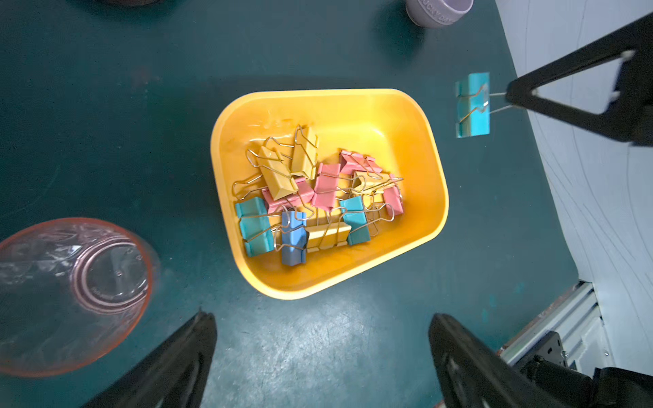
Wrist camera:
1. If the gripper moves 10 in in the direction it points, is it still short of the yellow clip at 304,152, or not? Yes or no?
no
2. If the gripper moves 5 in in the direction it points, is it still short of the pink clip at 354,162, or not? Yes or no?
yes
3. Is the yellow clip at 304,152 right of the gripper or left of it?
left
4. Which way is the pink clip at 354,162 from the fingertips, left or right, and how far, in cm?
right by 3.9 cm
